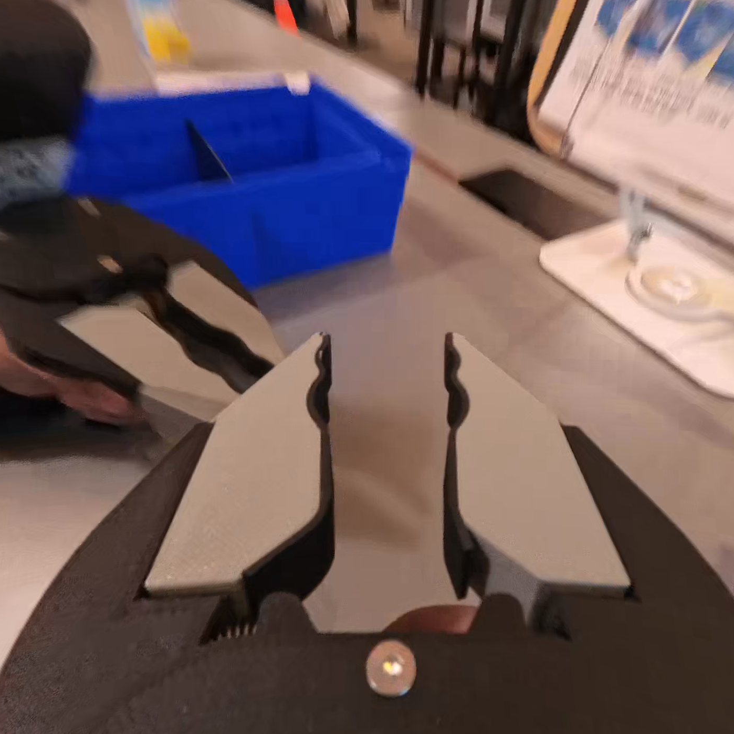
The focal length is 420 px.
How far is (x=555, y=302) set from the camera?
385mm

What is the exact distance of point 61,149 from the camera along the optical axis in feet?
0.60

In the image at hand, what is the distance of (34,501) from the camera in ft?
0.83

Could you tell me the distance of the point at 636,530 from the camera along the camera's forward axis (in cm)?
6.7

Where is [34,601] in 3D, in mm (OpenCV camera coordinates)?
(-163, 116, 217)

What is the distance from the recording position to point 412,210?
49.2cm

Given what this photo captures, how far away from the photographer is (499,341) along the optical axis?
34.9 centimetres

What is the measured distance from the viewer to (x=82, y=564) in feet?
0.22

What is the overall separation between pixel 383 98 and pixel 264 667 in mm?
862

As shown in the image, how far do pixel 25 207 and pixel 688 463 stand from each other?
0.40m

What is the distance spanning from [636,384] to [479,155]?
430mm

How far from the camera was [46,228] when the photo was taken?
0.629ft

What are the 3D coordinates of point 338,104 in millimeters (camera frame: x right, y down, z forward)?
(-26, -271, 445)

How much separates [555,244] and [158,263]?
15.44 inches

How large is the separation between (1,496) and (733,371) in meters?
0.52

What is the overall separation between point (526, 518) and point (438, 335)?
28.9cm

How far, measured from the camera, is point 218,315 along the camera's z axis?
19.9 cm

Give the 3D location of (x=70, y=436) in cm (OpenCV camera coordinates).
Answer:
(-19.0, 4.5, 28.4)
